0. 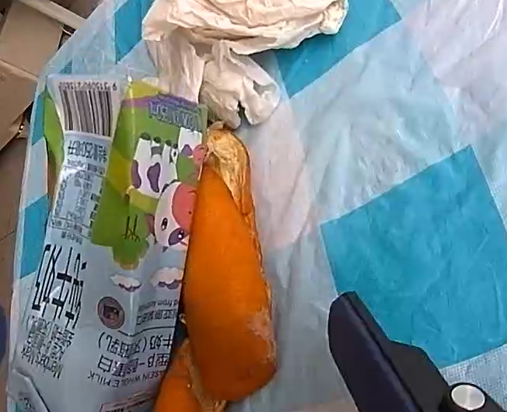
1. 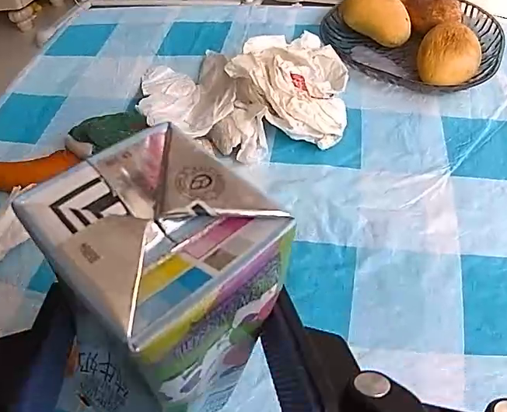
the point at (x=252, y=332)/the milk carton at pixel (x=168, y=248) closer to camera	milk carton at pixel (x=168, y=248)
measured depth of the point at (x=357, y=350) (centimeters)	20.2
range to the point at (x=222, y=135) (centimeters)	28.1
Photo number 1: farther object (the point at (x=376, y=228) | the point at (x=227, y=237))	point at (x=376, y=228)
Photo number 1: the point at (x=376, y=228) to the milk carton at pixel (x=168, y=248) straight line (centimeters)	17.7
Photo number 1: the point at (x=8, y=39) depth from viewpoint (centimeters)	137.7
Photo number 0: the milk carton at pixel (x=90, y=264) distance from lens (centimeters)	13.9
